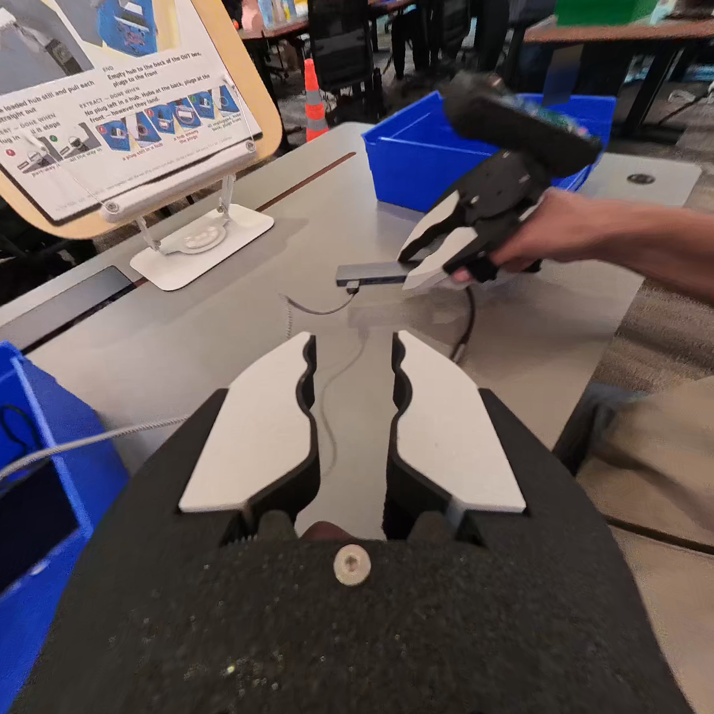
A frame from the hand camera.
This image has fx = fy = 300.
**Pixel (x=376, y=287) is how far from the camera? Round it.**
about 0.40 m

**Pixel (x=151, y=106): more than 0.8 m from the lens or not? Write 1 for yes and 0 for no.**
0

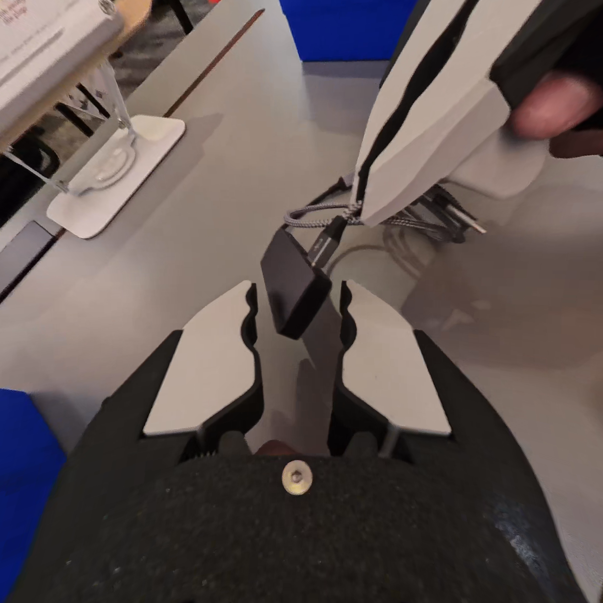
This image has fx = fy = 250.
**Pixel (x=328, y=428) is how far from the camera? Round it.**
about 0.17 m

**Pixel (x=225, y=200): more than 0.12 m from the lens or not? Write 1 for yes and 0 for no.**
1

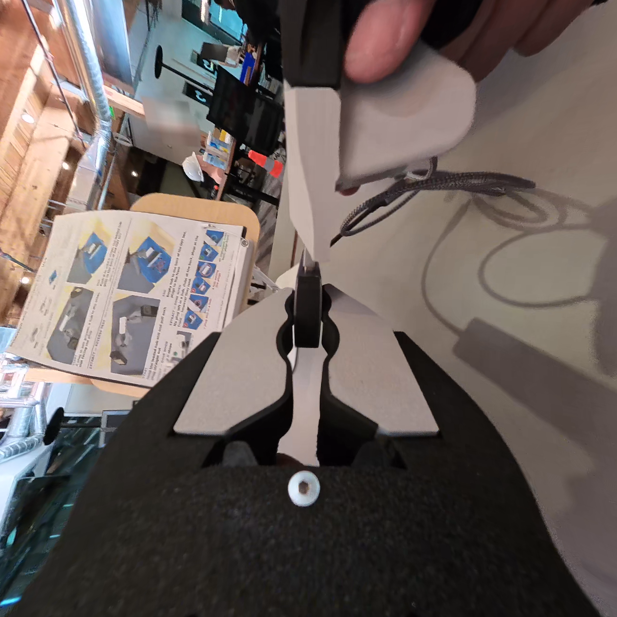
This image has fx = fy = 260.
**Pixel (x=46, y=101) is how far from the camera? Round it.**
about 4.09 m

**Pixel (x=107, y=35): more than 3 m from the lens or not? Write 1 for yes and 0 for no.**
1

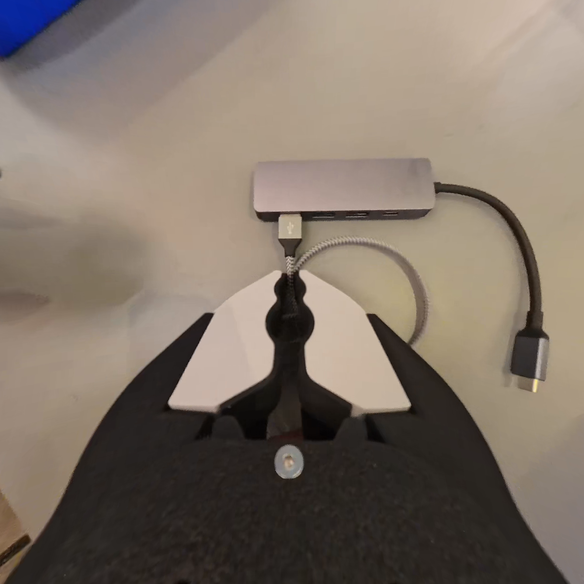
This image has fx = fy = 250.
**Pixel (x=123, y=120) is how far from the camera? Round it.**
about 0.16 m

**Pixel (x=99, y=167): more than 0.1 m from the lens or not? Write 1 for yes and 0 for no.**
1

